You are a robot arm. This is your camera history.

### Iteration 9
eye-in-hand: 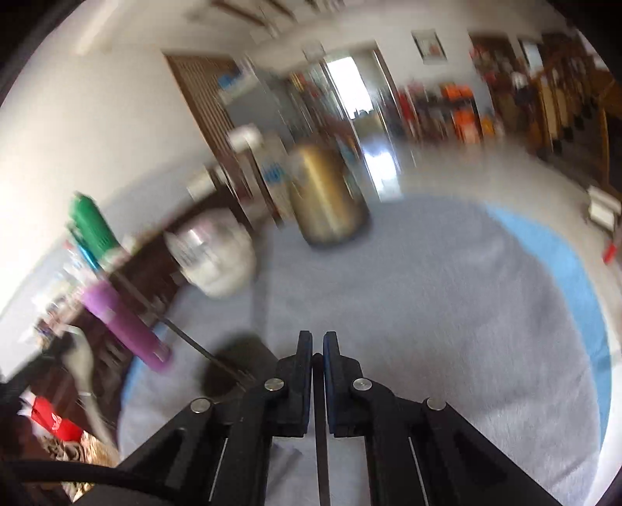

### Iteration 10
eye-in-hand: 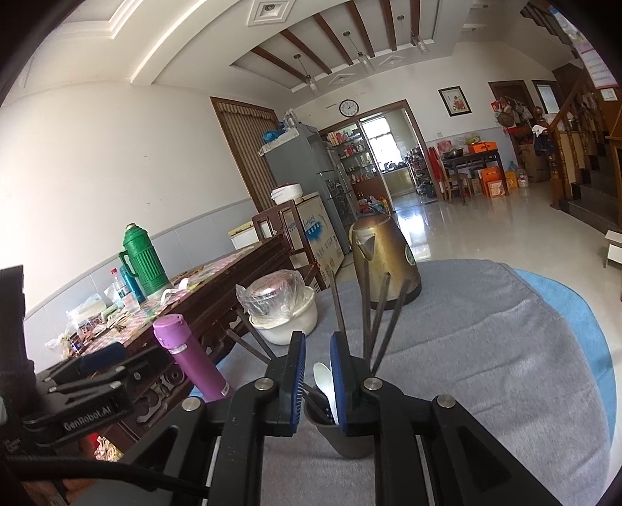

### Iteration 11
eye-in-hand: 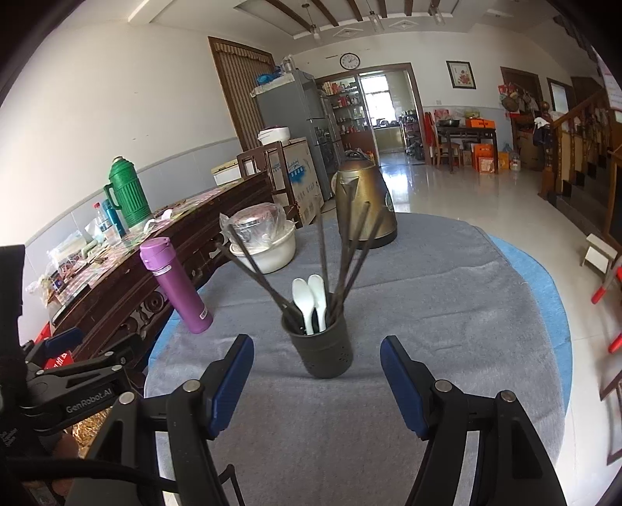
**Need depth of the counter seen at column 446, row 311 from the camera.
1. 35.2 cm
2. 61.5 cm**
1

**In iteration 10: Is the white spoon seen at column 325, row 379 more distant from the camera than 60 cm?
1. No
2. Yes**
1

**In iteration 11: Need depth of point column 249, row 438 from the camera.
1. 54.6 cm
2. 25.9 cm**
2

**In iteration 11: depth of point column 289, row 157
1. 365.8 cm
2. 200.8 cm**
2

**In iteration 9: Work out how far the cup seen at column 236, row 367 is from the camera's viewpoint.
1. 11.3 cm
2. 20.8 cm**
2

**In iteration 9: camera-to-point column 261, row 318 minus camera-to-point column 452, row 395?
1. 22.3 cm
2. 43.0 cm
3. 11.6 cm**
1

